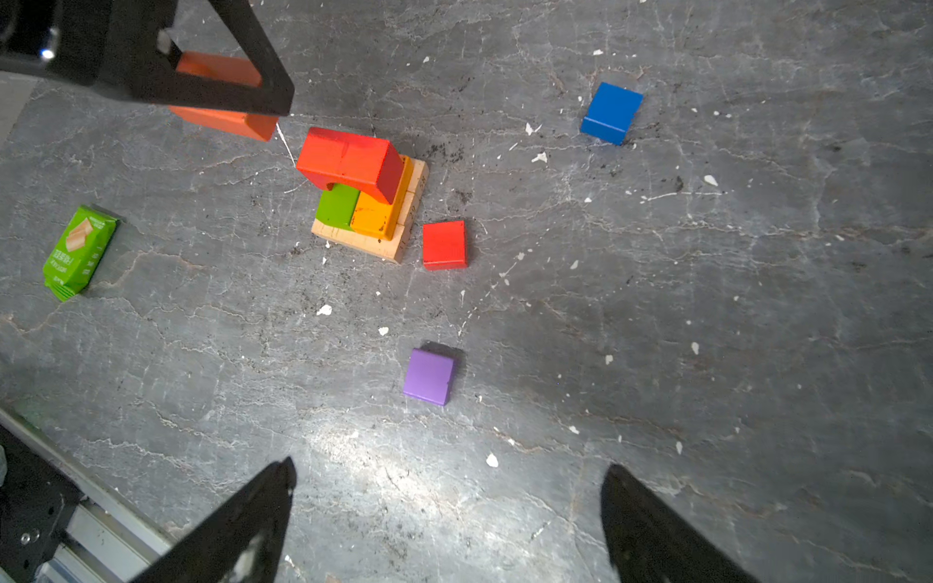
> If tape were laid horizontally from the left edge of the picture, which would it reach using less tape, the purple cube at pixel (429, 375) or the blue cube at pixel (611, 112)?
the purple cube
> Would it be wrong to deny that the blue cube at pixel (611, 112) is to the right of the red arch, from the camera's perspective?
yes
